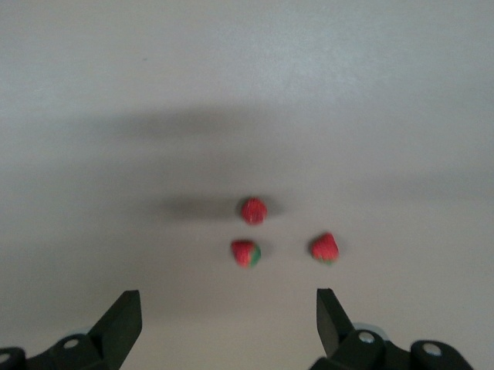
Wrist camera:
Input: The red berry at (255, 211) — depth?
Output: 0.342 m.
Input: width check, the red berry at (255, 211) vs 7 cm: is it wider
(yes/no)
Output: No.
